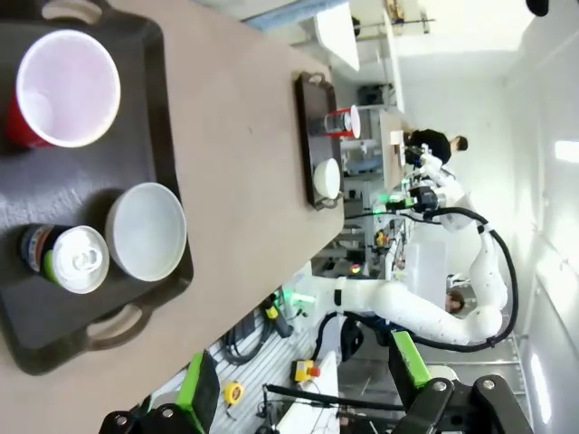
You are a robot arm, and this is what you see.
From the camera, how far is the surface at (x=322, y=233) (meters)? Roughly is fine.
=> 0.99 m
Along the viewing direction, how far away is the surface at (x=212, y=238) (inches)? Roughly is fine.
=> 22 in
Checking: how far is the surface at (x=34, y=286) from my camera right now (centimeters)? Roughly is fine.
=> 27 cm
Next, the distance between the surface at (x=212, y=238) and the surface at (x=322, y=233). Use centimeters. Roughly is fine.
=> 50 cm
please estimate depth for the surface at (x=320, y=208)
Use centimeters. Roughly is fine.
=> 94 cm
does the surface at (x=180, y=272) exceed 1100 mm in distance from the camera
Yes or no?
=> no
